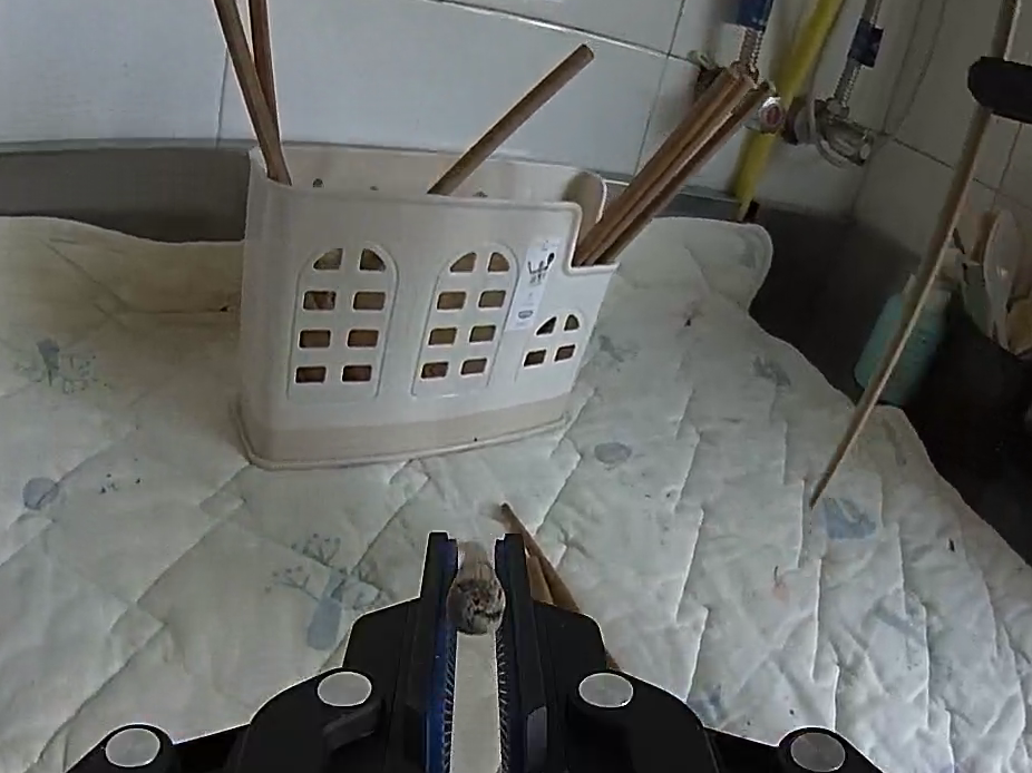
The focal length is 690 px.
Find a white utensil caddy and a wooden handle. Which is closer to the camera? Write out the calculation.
White utensil caddy: pixel (407, 321), depth ≈ 31.3 cm
Wooden handle: pixel (581, 55), depth ≈ 24.9 cm
Compare the depths: 24.9 < 31.3
Closer: wooden handle
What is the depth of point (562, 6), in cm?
44.1
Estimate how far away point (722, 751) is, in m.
0.072
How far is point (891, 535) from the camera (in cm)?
38.2
